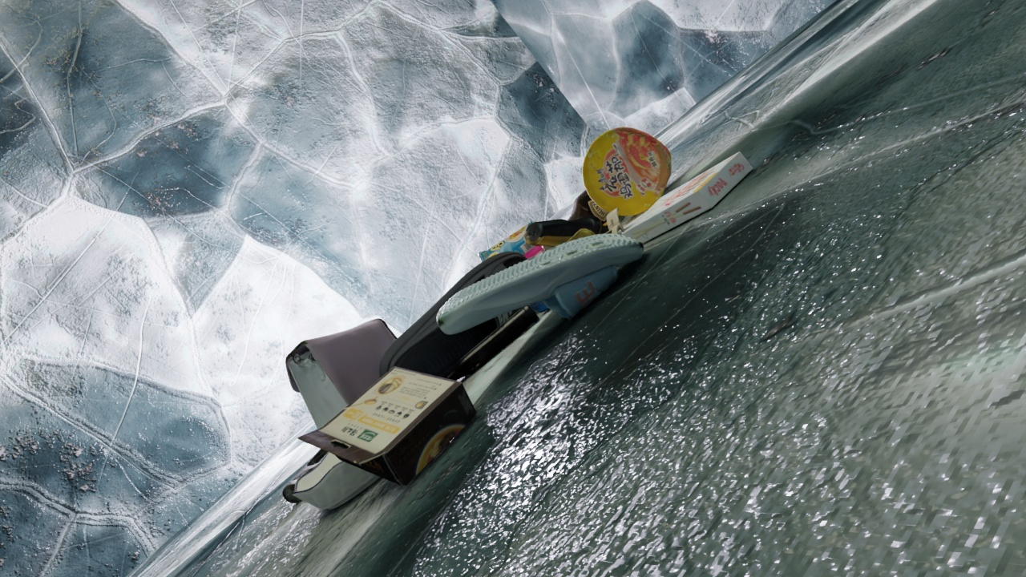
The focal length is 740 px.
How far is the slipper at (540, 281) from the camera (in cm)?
79.6
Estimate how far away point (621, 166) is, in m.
1.139
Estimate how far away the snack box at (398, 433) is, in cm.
70.0
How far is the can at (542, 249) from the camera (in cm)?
96.4
